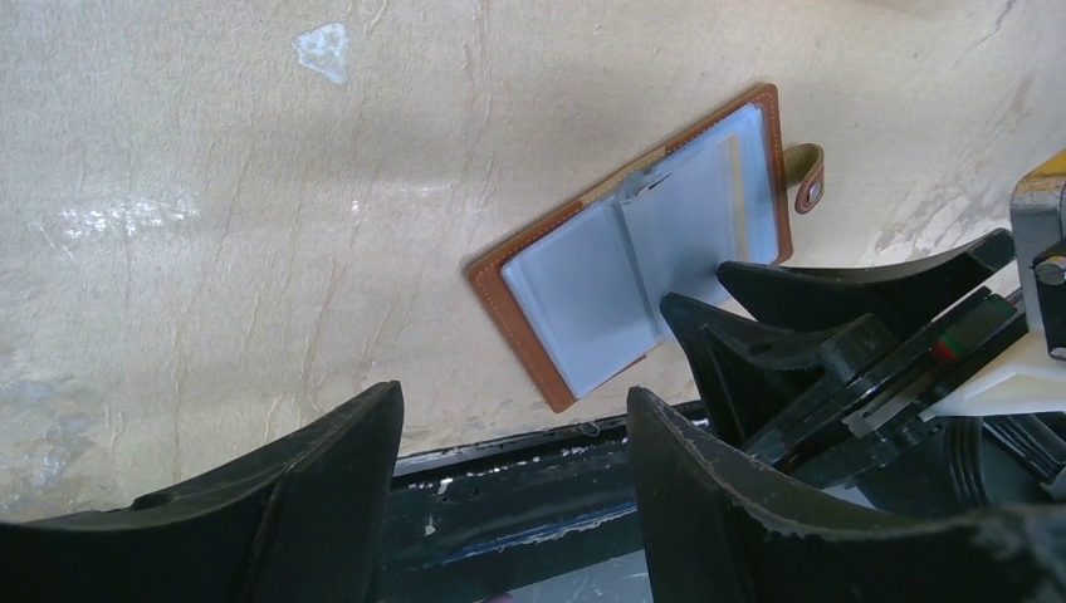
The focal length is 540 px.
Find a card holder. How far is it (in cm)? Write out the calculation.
Pixel: (686, 212)
Opposite edges: (508, 342), (806, 145)
Size in pixels = √((806 - 508)² + (342 - 145)²) = 357 px
Actual size ≈ 17.7 cm
Distance = focal length × actual size / size in pixels = 540 × 17.7 / 357 = 26.8 cm
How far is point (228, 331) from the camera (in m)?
0.201
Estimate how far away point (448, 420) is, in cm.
26.6
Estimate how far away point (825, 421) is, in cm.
16.6
